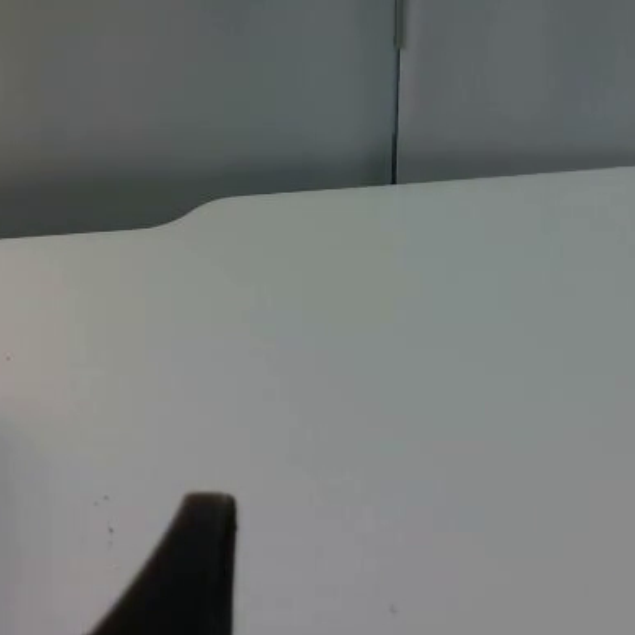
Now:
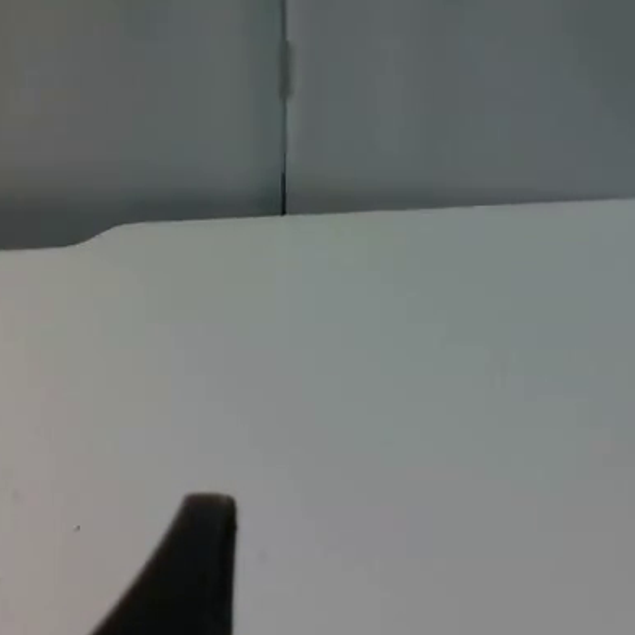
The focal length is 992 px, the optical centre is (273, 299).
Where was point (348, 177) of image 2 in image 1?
[467, 138]
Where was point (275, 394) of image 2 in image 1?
[393, 400]
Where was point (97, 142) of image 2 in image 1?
[186, 107]
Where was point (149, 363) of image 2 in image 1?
[249, 363]
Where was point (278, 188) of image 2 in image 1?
[387, 152]
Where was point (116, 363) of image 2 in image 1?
[213, 363]
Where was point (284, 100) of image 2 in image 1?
[396, 53]
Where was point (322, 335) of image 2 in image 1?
[444, 328]
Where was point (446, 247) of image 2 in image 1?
[584, 219]
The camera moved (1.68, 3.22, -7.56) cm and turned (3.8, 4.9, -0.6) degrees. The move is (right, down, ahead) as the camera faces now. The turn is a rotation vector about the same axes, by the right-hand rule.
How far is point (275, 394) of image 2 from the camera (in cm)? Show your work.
Same point in image 1: (393, 400)
Lens distortion: small
With the camera's turn undone = (393, 400) rotated by (-3.8, -4.9, 0.6) degrees = (307, 467)
Shift in y = 467 - 394 = 73 px
Pixels from centre = 467 - 299 = 168 px
Depth = (focal length * move down - pixels from centre * move ahead) / shift = (992 * 3.22 - 168 * (-7.56)) / 73 = (3194.24 - (-1270.08)) / 73 = 4464.32 / 73 = 61.2 cm
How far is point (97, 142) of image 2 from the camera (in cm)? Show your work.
Same point in image 1: (186, 107)
Lens distortion: small
With the camera's turn undone = (186, 107) rotated by (-3.8, -4.9, 0.6) degrees = (103, 171)
Shift in y = 171 - 142 = 29 px
Pixels from centre = 171 - 299 = -128 px
Depth = (focal length * move down - pixels from centre * move ahead) / shift = (992 * 3.22 - (-128) * (-7.56)) / 29 = (3194.24 - 967.68) / 29 = 2226.56 / 29 = 76.8 cm
